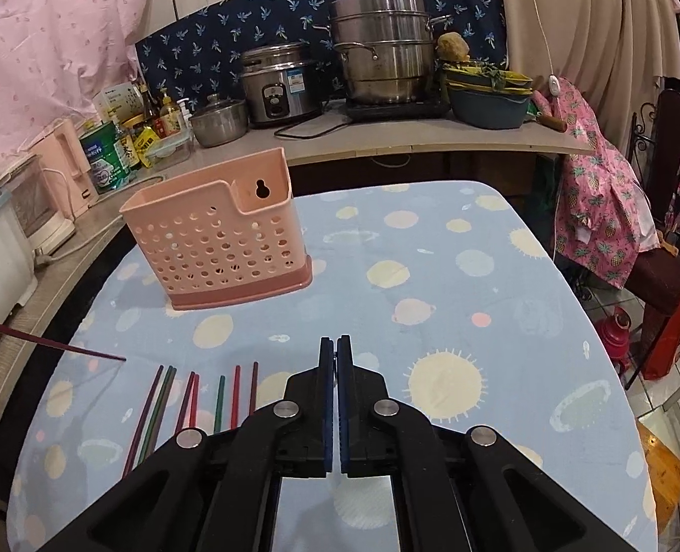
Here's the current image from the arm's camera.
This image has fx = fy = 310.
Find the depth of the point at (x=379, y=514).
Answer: Approx. 16.6 cm
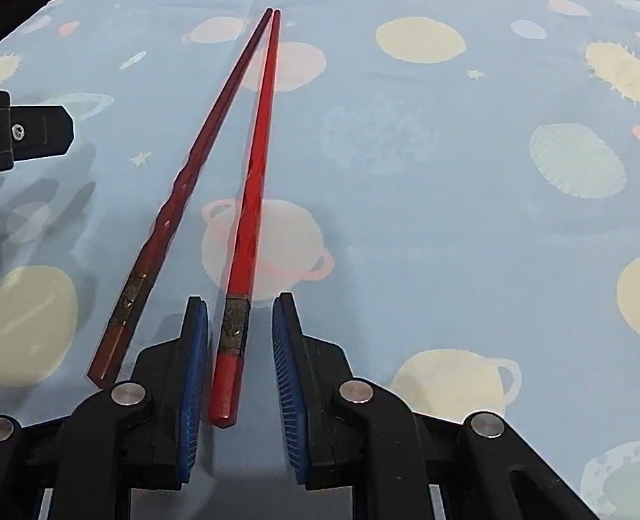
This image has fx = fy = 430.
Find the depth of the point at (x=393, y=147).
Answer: Approx. 17.3 cm
